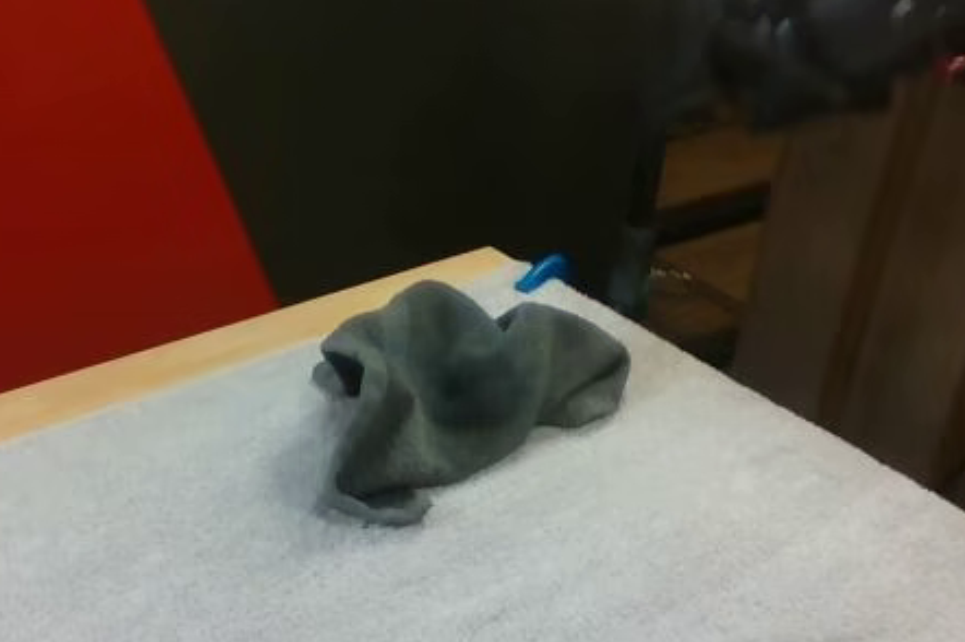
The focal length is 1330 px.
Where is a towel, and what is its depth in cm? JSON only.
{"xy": [448, 383], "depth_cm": 73.4}
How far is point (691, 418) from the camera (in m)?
0.794
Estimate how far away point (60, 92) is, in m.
0.990
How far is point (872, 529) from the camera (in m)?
0.699
